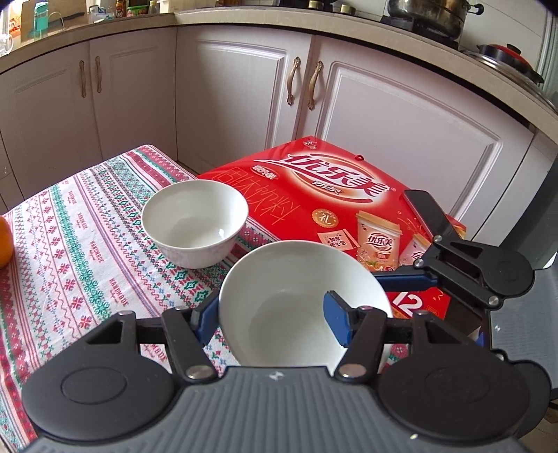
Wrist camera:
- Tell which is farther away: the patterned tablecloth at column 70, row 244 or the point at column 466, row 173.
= point at column 466, row 173
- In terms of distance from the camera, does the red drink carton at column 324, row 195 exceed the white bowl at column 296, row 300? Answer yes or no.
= Yes
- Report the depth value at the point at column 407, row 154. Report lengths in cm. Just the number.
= 56.2
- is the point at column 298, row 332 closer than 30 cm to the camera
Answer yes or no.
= Yes
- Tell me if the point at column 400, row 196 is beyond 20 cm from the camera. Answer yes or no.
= Yes
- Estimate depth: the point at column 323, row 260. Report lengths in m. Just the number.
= 0.180
